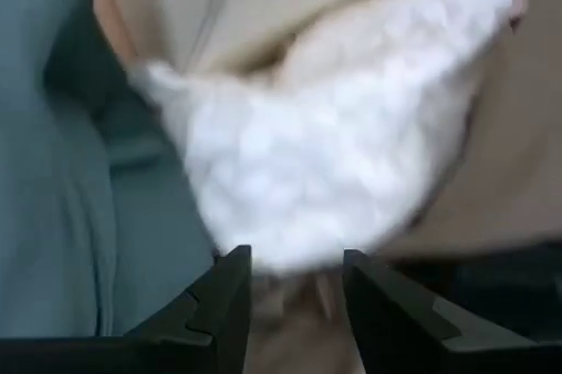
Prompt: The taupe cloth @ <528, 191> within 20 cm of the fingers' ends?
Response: yes

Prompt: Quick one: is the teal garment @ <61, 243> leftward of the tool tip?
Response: yes

